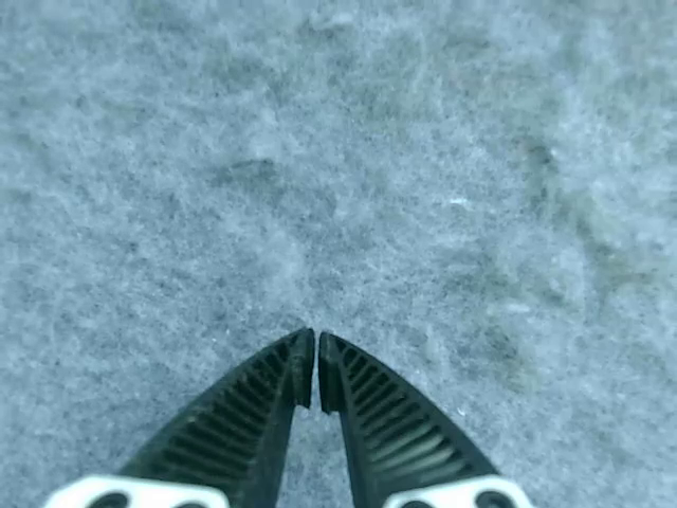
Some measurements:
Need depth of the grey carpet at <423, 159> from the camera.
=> 13.9 centimetres from the camera.
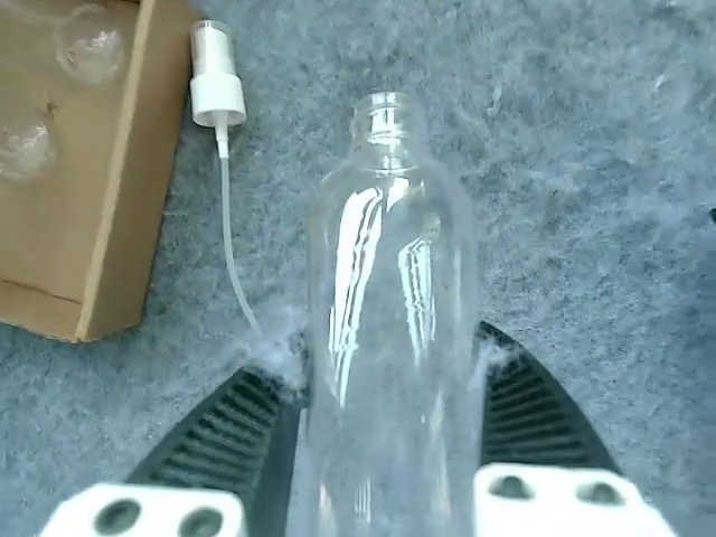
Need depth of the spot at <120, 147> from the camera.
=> 20.8 centimetres from the camera.
